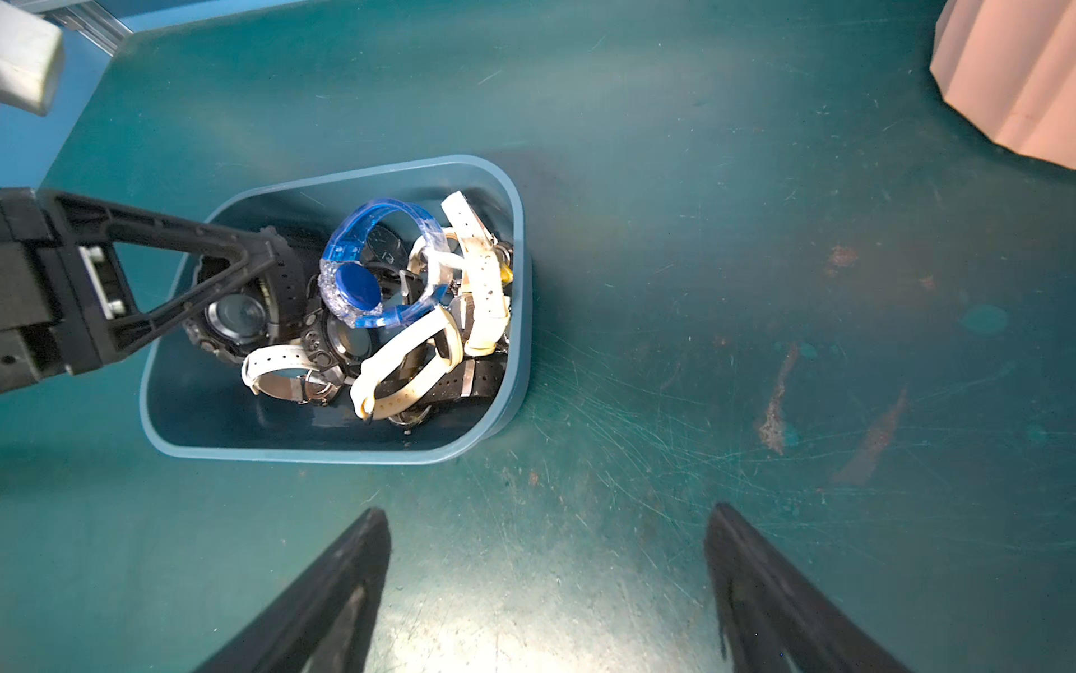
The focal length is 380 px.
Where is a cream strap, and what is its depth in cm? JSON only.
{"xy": [379, 365], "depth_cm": 21.4}
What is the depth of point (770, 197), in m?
0.247
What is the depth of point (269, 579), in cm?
24.6
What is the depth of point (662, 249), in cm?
25.3
